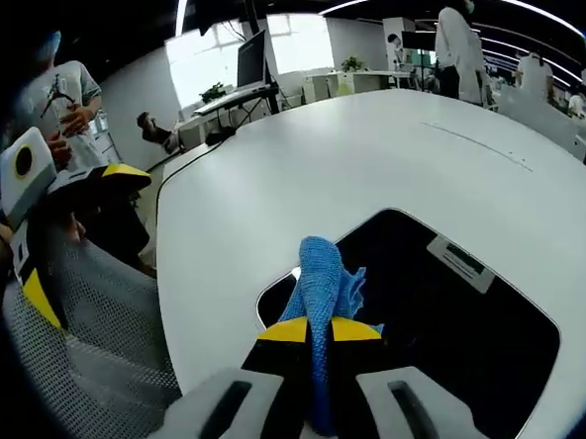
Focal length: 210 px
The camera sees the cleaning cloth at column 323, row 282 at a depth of 11 cm.
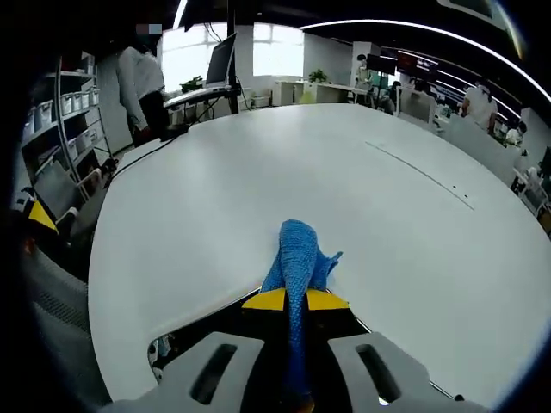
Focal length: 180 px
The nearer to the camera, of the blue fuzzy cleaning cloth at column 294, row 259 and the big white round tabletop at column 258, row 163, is the blue fuzzy cleaning cloth.
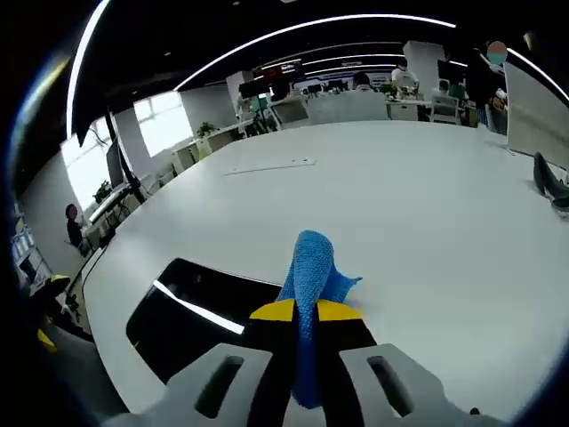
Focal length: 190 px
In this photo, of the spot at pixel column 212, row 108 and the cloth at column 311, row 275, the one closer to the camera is the cloth at column 311, row 275.
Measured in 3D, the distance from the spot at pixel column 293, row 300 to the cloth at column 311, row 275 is 2 cm.
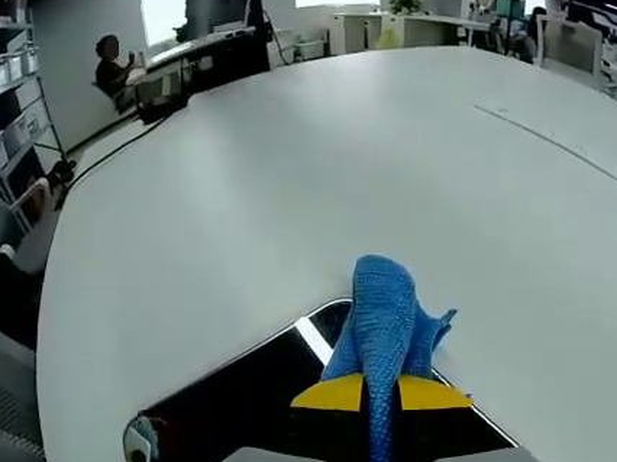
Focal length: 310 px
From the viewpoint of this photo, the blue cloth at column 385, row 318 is 11 cm away.
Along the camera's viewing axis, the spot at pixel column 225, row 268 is 19 cm out.
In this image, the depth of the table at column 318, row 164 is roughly 27 cm.
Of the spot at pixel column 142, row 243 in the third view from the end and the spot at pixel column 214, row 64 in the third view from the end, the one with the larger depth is the spot at pixel column 214, row 64 in the third view from the end.
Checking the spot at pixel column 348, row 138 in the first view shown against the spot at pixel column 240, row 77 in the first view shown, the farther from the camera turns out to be the spot at pixel column 240, row 77 in the first view shown.
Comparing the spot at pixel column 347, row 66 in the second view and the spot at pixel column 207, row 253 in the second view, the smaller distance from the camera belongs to the spot at pixel column 207, row 253 in the second view.
